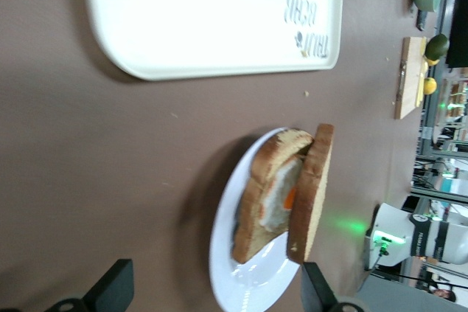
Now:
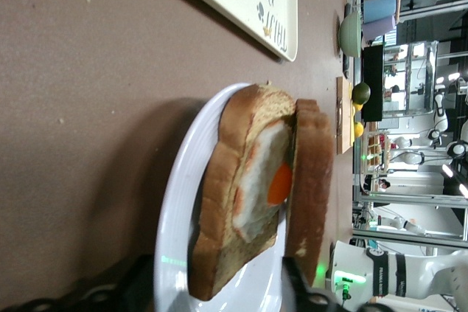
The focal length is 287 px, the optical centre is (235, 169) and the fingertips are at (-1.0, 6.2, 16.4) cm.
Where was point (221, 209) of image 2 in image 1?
[250, 216]
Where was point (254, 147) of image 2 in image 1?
[272, 181]
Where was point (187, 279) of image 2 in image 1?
[231, 251]
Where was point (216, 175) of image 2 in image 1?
[247, 198]
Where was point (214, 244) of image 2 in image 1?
[246, 234]
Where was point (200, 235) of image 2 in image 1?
[239, 227]
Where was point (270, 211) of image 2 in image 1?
[287, 211]
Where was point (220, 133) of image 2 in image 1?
[251, 173]
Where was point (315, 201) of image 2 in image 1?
[301, 225]
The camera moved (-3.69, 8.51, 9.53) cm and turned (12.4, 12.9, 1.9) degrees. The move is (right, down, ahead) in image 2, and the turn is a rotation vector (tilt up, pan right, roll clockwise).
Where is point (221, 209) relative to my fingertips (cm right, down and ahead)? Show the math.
Same point in image 1: (250, 216)
Lens distortion: small
With the camera's turn undone = (250, 216) rotated by (-12.4, -12.9, -1.9) degrees = (186, 285)
Disparity in y = 285 - 209 = 76 px
Pixels from centre = 285 - 169 = 116 px
Depth = (focal length × move down - pixels from centre × move ahead) / disparity = (287 × 8.51 - 116 × 9.53) / 76 = (2442.37 - 1105.48) / 76 = 1336.89 / 76 = 17.6 cm
Right of the camera = (x - centre x) × depth / focal length = (221 - 235) × 17.6 / 287 = -0.9 cm
Down from the camera = (y - centre y) × depth / focal length = (209 - 169) × 17.6 / 287 = 2.5 cm
Offset = (right, down, depth) - fingertips = (-0.9, 2.5, 17.6) - (-1.0, 6.2, 16.4) = (0.1, -3.7, 1.2) cm
If I closed now, would that point be between the fingertips? no
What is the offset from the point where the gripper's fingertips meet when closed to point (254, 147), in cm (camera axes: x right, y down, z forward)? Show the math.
Same point in image 1: (272, 181)
Lens distortion: small
With the camera's turn undone = (272, 181) rotated by (-12.4, -12.9, -1.9) degrees = (208, 245)
Disparity in y = 245 - 147 = 98 px
Pixels from centre = 245 - 169 = 76 px
Depth = (focal length × move down - pixels from centre × move ahead) / disparity = (287 × 8.51 - 76 × 9.53) / 98 = (2442.37 - 724.28) / 98 = 1718.09 / 98 = 17.5 cm
Right of the camera = (x - centre x) × depth / focal length = (254 - 235) × 17.5 / 287 = 1.2 cm
Down from the camera = (y - centre y) × depth / focal length = (147 - 169) × 17.5 / 287 = -1.3 cm
Offset = (right, down, depth) - fingertips = (1.2, -1.3, 17.5) - (-1.0, 6.2, 16.4) = (2.2, -7.5, 1.1) cm
If I closed now, would that point be between the fingertips? no
